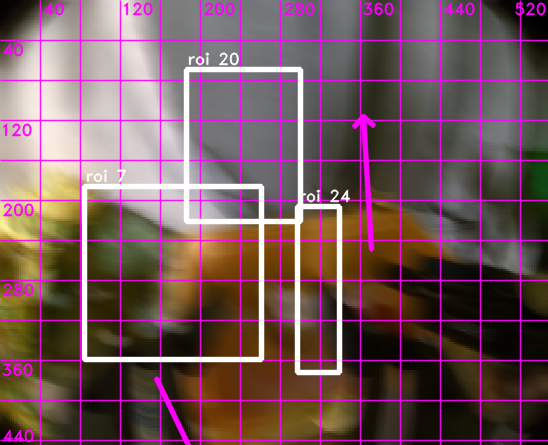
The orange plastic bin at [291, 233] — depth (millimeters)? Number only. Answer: 225
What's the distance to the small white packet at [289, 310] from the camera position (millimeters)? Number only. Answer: 205
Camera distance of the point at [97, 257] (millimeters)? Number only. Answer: 146
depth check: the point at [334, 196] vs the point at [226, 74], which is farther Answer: point at [334, 196]
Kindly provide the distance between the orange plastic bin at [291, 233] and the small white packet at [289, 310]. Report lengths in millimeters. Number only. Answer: 81
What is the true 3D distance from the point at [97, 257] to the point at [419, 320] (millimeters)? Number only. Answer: 253
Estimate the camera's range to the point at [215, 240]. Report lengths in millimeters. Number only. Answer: 208
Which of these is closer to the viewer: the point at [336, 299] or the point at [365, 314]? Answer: point at [336, 299]
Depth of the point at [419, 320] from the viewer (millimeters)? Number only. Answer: 87
